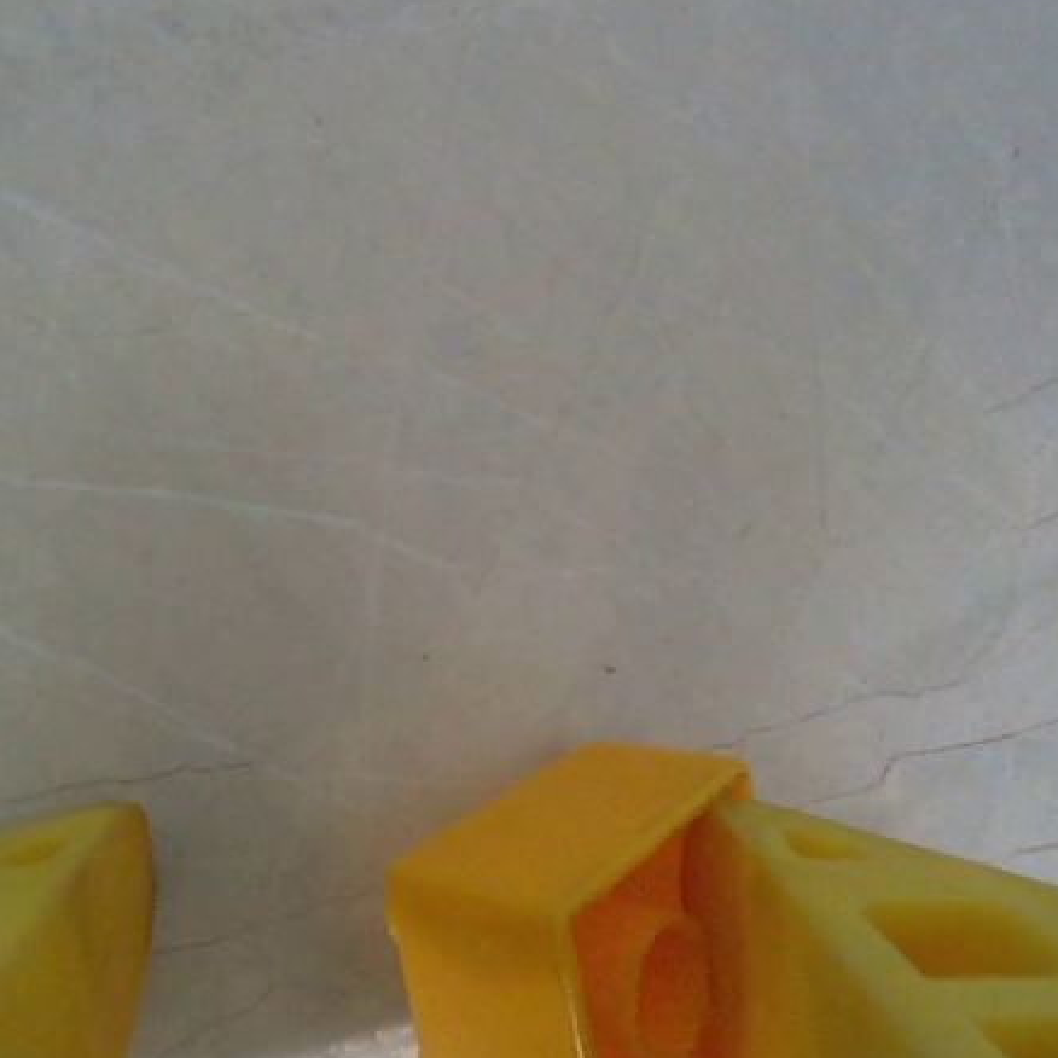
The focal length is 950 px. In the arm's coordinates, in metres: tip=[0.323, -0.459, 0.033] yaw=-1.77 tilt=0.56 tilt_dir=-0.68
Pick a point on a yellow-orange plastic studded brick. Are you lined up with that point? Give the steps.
Yellow-orange plastic studded brick: at (580, 904)
Where the gripper would land: (417, 852)
Gap right in the picture: about 0.009 m
Gap up in the picture: about 0.000 m
Picture right, in the arm's axes = (cos(yaw), sin(yaw)) = (cos(-1.77), sin(-1.77)) = (-0.198, -0.980)
Picture up, in the arm's axes = (-sin(yaw), cos(yaw)) = (0.980, -0.198)
Move = gap right * picture right + gap up * picture up = 0.009 * (-0.198, -0.980) + 0.000 * (0.980, -0.198) = (-0.002, -0.009) m
Target = tip + move = (0.323, -0.459) + (-0.002, -0.009) = (0.321, -0.468) m
Distance to move = sqrt((-0.002)^2 + (-0.009)^2) = 0.009 m
Lined up (within 0.02 m)? 0.009 < 0.02, so yes
